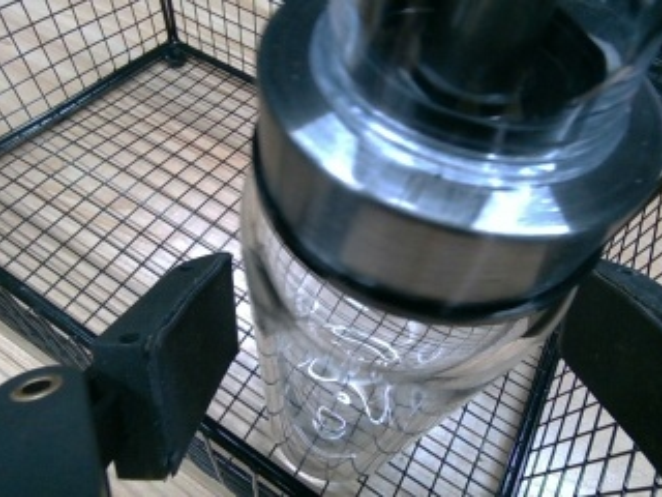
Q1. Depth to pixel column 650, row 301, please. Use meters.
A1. approx. 0.067 meters

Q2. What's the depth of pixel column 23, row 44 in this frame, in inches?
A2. approx. 12.8 inches

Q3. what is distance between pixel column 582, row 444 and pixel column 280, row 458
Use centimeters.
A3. approx. 13.9 centimeters

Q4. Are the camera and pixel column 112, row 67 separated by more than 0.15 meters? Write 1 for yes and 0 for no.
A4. 1

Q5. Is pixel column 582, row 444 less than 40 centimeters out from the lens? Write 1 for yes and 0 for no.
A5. 1

